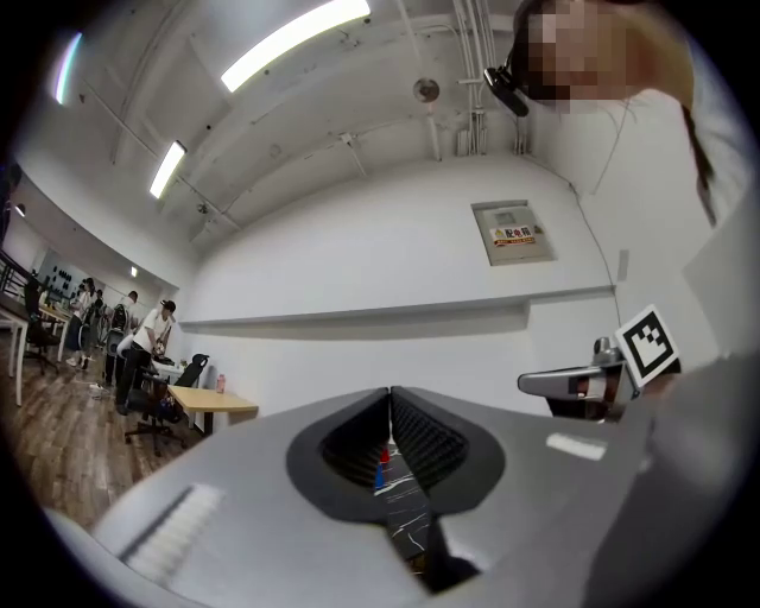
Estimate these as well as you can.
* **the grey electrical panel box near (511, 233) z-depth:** 990 millimetres
